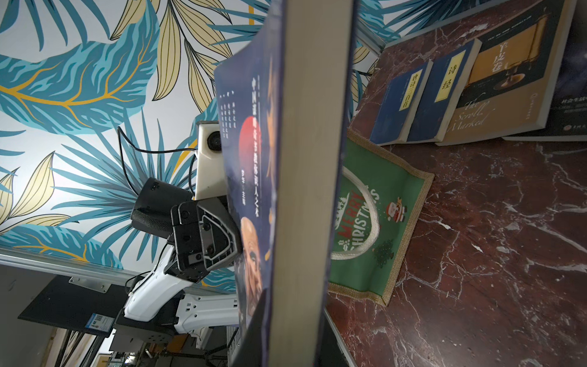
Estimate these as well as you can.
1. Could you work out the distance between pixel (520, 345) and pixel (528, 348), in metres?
0.006 metres
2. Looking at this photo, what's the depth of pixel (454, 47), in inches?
18.1 inches
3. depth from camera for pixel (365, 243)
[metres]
0.353 metres
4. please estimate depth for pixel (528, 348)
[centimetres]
25.0 centimetres
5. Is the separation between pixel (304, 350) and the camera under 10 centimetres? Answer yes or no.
yes
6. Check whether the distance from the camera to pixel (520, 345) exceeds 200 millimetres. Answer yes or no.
yes
